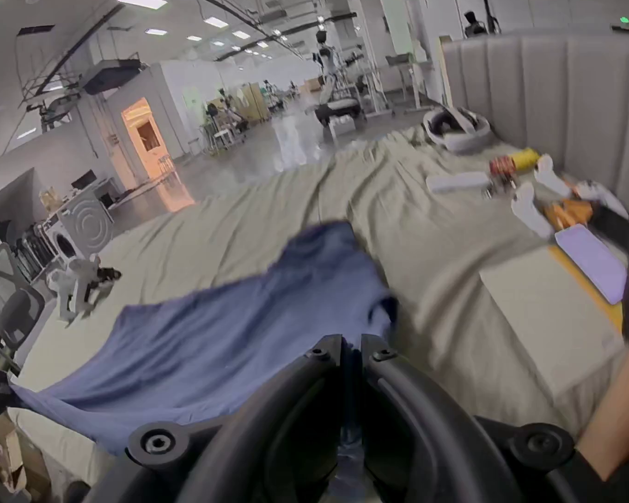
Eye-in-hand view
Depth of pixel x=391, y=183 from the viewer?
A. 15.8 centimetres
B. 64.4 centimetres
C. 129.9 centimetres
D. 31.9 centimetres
B
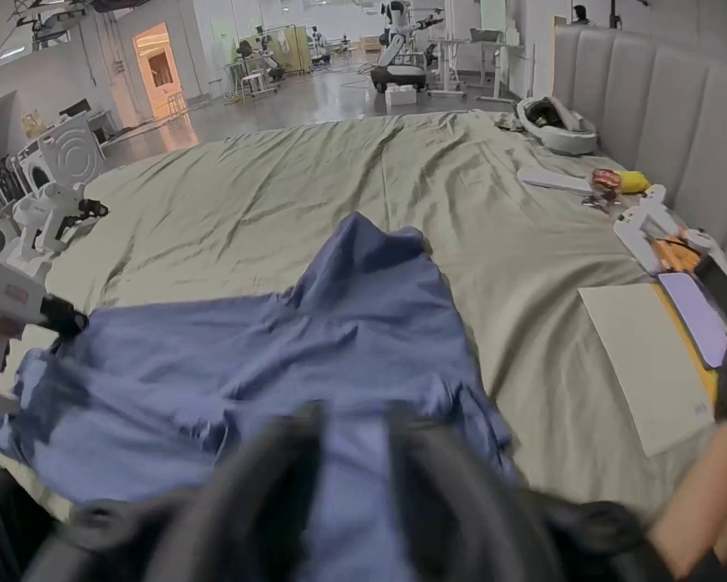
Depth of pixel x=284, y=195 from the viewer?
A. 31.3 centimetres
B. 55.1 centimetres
B
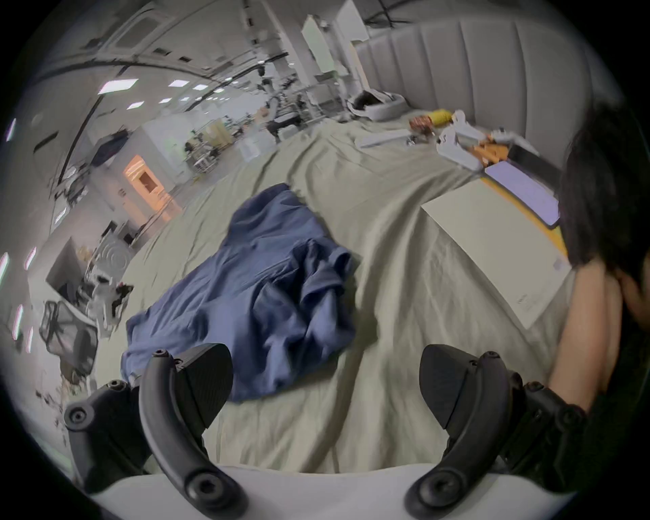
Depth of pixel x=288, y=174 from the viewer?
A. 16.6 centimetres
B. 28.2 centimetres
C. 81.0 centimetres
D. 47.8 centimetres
D
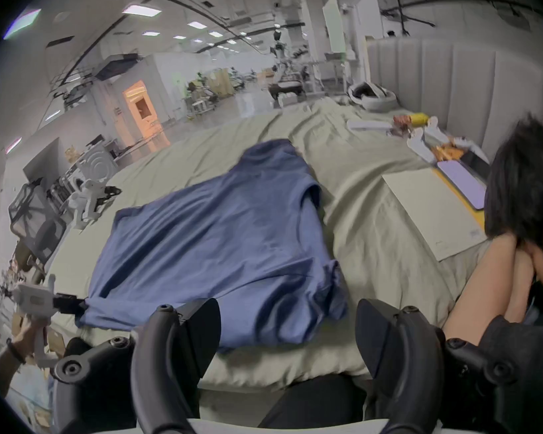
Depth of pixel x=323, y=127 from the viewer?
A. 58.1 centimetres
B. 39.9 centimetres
A
